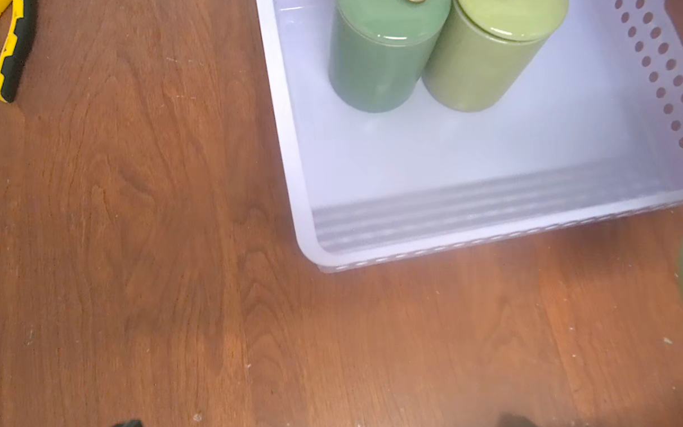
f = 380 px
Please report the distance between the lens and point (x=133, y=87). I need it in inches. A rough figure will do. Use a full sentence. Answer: Seen from the camera, point (x=133, y=87) lies at a depth of 12 in.
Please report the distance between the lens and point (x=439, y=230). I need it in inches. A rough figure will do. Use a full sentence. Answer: Seen from the camera, point (x=439, y=230) lies at a depth of 12 in.
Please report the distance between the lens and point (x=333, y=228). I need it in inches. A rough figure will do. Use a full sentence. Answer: Seen from the camera, point (x=333, y=228) lies at a depth of 12 in.
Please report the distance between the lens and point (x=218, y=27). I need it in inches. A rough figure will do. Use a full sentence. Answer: Seen from the camera, point (x=218, y=27) lies at a depth of 13 in.
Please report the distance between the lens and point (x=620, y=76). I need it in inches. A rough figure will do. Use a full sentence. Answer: Seen from the camera, point (x=620, y=76) lies at a depth of 14 in.
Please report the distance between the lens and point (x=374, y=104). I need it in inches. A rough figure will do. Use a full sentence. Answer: Seen from the camera, point (x=374, y=104) lies at a depth of 13 in.
